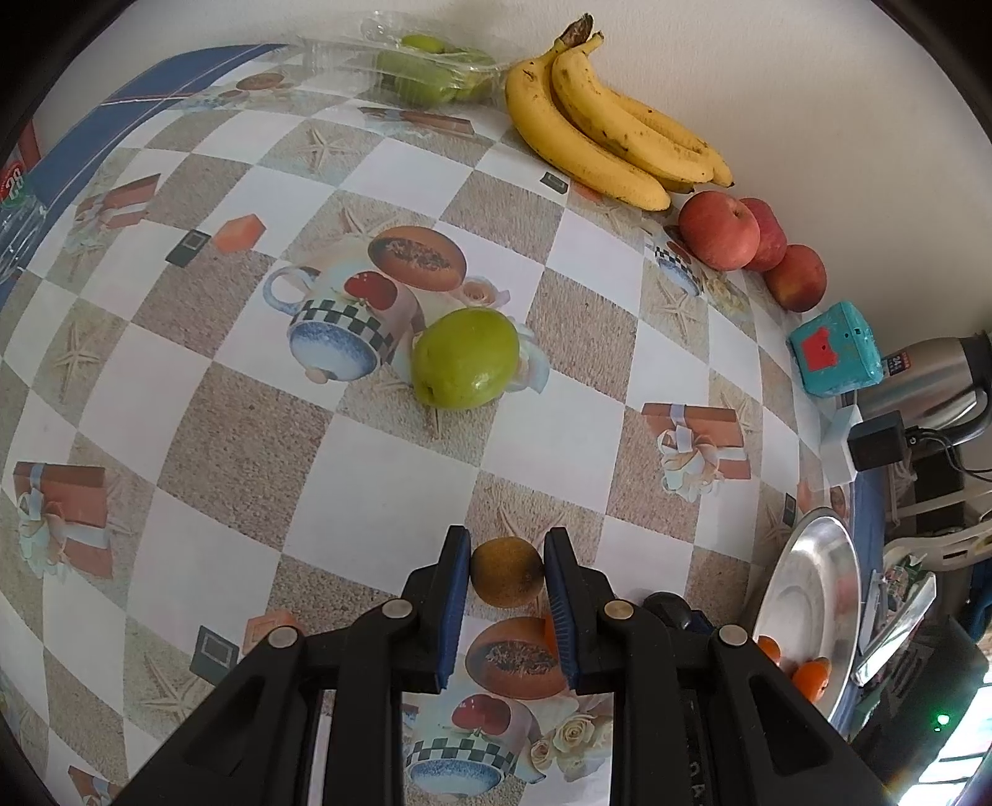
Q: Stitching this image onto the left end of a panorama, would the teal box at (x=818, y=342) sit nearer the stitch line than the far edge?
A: Yes.
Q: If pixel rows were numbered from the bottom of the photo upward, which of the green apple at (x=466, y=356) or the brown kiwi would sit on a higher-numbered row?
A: The green apple.
